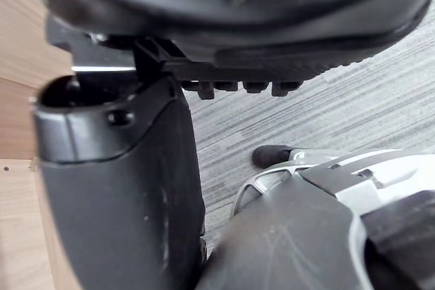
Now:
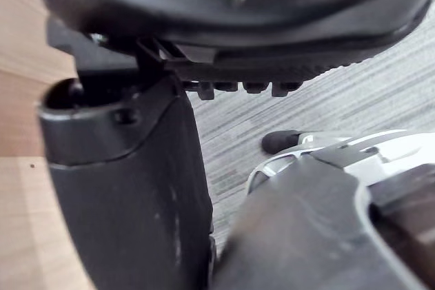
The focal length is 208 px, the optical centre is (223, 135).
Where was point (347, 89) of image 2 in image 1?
[338, 107]
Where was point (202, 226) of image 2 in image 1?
on the gripper
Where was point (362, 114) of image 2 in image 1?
[353, 132]
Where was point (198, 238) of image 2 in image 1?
on the gripper
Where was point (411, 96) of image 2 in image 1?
[400, 117]
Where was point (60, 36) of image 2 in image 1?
on the gripper
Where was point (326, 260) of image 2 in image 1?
out of view
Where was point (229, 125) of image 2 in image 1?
[220, 135]
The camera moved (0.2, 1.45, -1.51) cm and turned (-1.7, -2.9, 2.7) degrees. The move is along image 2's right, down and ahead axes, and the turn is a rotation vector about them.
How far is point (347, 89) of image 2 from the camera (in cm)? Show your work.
Match in image 1: (338, 107)
Lens distortion: small
With the camera's turn undone = (338, 107) rotated by (1.7, 2.9, -2.7) degrees = (351, 94)
Parallax in y = 94 - 89 = 5 px, too small to triangulate
Estimated depth: about 52.3 cm
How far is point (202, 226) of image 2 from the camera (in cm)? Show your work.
Match in image 1: it moves with the camera, so can't triangulate
Estimated depth: about 7.7 cm
